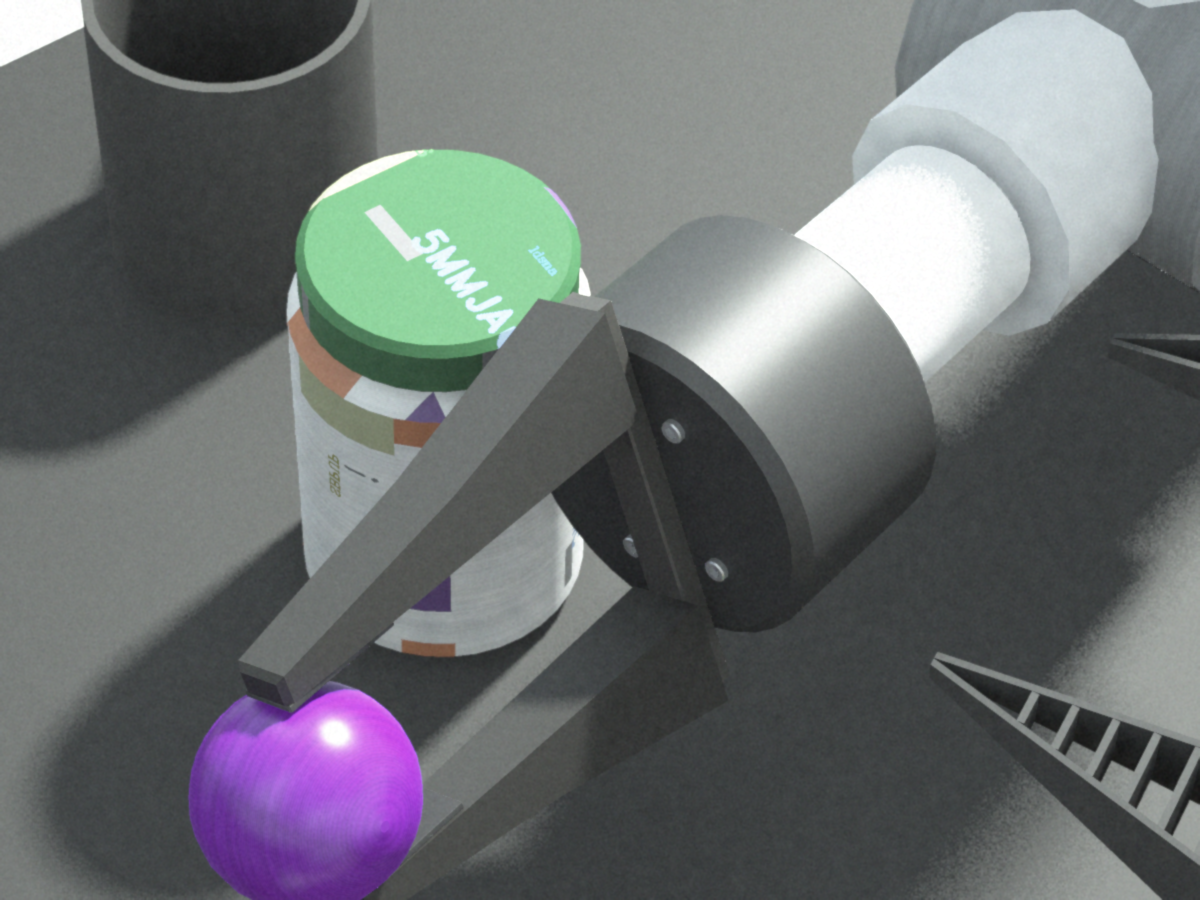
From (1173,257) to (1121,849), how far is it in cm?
16.7

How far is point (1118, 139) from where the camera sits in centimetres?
69.3

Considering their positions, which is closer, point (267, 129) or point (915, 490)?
point (915, 490)

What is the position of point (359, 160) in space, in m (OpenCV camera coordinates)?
(-0.061, -0.073, 0.818)

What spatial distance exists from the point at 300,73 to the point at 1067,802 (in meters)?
0.28

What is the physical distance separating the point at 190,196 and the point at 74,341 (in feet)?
0.19

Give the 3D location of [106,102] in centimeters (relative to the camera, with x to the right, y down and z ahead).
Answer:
(-12.1, -8.5, 79.4)

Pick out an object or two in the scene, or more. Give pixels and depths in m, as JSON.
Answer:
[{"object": "jar", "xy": [408, 351], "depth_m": 0.685}]

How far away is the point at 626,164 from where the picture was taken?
87.7 cm

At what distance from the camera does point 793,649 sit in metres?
0.78

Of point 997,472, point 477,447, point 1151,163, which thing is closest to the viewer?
point 477,447

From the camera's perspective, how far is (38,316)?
2.743 ft

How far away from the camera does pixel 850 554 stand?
25.41 inches

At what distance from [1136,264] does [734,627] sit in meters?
0.25

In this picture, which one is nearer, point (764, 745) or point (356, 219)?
point (356, 219)

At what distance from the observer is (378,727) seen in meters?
0.58

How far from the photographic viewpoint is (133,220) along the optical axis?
0.82 m

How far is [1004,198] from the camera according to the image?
2.241 feet
